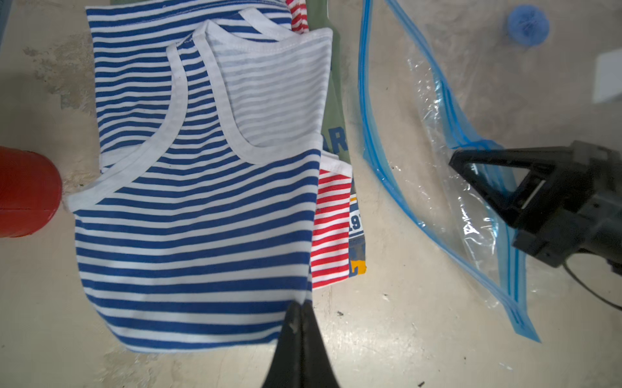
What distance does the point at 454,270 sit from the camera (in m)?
0.25

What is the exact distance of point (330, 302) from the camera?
0.799ft

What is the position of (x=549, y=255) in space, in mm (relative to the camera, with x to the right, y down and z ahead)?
(196, 49, 170)

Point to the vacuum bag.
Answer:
(472, 215)

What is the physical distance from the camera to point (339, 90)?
0.27m

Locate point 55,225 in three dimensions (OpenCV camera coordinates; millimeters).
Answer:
(-279, 40, 246)

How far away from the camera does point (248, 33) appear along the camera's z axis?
21.6cm

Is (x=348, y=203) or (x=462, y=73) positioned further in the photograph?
(x=462, y=73)

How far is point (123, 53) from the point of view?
0.23 m

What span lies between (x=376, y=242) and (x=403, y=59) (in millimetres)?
218

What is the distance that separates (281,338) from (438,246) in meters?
0.25

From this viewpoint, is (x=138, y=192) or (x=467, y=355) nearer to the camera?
(x=138, y=192)

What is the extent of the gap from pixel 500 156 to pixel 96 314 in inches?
17.17

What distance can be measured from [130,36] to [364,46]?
265 millimetres

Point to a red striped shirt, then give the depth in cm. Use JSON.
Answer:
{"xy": [331, 228], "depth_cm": 21.3}

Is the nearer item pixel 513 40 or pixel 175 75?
pixel 175 75

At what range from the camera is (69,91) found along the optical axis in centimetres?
26.1

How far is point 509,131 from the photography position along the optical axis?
27.1 centimetres

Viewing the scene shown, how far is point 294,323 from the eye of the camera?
7.9cm
